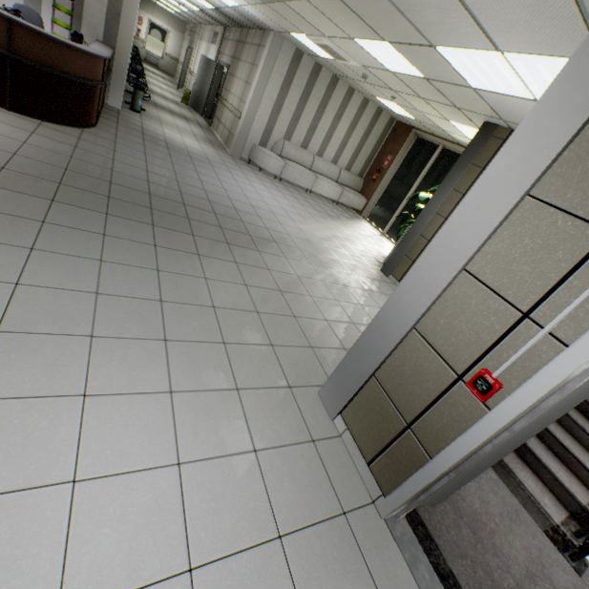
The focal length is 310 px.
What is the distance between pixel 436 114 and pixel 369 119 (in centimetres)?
405

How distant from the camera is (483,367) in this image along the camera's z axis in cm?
171

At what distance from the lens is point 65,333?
214 cm

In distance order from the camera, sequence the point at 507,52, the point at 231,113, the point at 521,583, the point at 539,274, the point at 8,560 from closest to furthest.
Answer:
the point at 8,560 → the point at 539,274 → the point at 521,583 → the point at 507,52 → the point at 231,113

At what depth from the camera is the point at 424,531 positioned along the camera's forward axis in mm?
2164

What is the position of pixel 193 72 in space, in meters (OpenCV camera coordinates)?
(-5.32, -11.70, 16.11)

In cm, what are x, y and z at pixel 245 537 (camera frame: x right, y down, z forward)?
(-26, 131, 165)

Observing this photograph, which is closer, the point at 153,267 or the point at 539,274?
the point at 539,274

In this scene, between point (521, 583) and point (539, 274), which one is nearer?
point (539, 274)

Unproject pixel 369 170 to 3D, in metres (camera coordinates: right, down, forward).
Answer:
(2.84, -4.67, 11.46)

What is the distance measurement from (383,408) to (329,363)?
3.48 ft

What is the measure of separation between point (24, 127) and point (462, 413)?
635 centimetres

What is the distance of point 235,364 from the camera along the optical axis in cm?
263

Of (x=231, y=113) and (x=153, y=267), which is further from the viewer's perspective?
(x=231, y=113)

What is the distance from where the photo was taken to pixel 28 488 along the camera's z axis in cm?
143

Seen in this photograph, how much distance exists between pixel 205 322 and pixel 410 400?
1868 mm

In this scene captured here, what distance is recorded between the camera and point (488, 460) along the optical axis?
2.05 metres

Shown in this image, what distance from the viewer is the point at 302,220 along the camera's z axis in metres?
7.21

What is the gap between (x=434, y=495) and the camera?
7.38 feet

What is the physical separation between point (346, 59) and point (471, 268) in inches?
259

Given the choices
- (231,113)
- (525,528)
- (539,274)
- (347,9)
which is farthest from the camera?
(231,113)

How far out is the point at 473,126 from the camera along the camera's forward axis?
20.2 feet

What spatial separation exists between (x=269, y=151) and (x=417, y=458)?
9.30m
